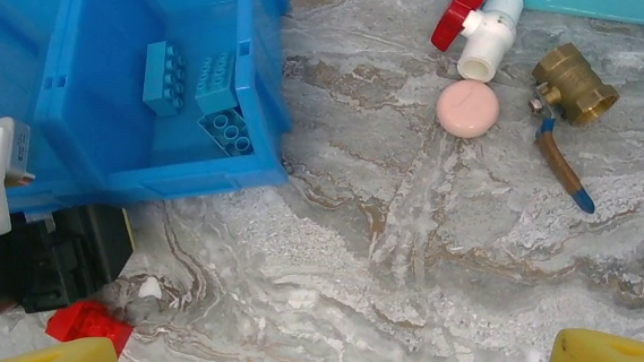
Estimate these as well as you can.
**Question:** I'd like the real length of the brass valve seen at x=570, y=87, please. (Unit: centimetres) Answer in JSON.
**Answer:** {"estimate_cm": 6.1}

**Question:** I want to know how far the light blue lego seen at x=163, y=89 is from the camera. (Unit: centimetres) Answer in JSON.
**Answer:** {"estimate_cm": 40.2}

